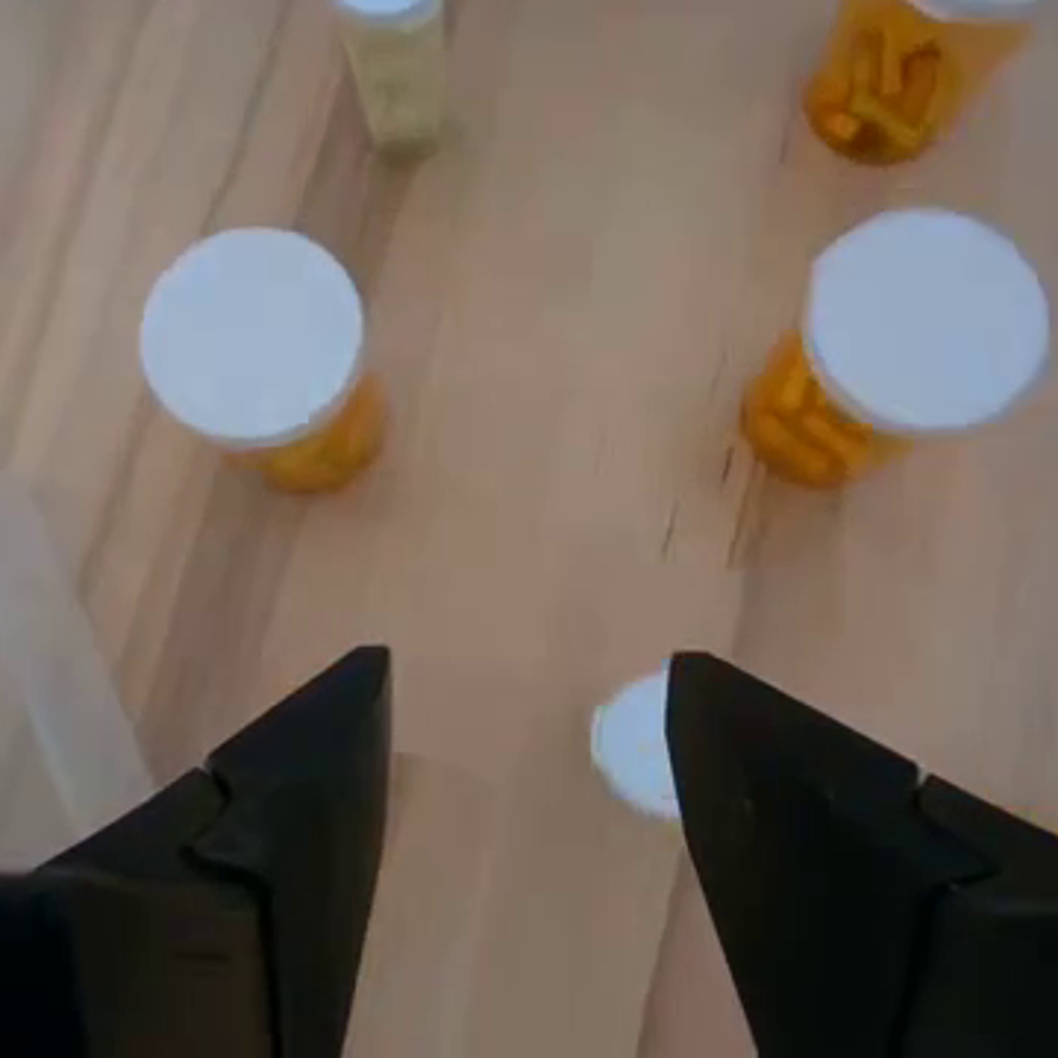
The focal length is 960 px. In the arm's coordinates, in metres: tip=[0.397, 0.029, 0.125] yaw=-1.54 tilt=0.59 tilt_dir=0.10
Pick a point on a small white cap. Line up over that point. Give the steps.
Small white cap: at (630, 745)
Going straight down, the gripper lands at: (527, 741)
Error right in the picture: about 0.018 m
Error up in the picture: about -0.003 m
Picture right, in the arm's axes = (cos(yaw), sin(yaw)) = (cos(-1.54), sin(-1.54)) = (0.031, -1.000)
Picture up, in the arm's axes = (-sin(yaw), cos(yaw)) = (1.000, 0.031)
Move = error right * picture right + error up * picture up = 0.018 * (0.031, -1.000) + (-0.003) * (1.000, 0.031) = (-0.002, -0.018) m
Goal = tip + move = (0.397, 0.029) + (-0.002, -0.018) = (0.395, 0.011) m
Distance to move = sqrt((-0.002)^2 + (-0.018)^2) = 0.018 m
Lined up already (within 0.02 m)? 0.018 < 0.02, so yes
